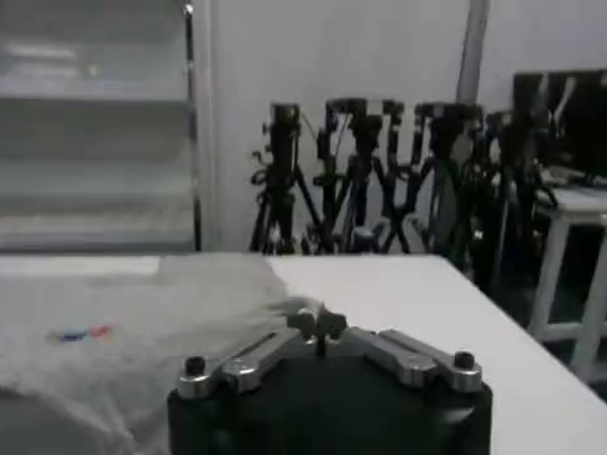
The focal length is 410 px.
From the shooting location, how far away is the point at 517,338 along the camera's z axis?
0.517 meters

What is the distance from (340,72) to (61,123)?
3.371 ft

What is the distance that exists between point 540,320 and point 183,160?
1373 mm

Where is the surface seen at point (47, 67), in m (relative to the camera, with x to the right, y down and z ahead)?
(-0.822, -0.513, 1.318)

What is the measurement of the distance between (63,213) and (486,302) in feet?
3.853

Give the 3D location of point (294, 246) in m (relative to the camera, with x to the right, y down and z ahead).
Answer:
(-0.026, 0.058, 1.243)

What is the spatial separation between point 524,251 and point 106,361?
134.0cm

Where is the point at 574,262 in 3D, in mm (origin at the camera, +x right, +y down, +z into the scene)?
(1074, 140, 1600)

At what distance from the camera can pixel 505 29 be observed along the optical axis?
5.659 ft

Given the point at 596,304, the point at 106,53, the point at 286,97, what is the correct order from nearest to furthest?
the point at 596,304
the point at 106,53
the point at 286,97

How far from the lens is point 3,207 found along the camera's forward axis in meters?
1.252

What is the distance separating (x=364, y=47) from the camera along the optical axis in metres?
1.644

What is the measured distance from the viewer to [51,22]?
1293mm

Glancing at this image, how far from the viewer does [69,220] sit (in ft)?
3.826

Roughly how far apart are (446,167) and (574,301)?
0.849 meters

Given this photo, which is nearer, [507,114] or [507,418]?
[507,418]

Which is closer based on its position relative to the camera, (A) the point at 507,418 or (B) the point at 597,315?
(A) the point at 507,418

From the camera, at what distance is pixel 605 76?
1305mm

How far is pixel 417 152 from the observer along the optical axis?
59.08 inches

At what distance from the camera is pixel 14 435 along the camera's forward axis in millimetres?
332

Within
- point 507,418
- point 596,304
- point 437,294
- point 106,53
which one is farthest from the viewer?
point 106,53

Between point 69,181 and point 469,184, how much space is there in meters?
1.338
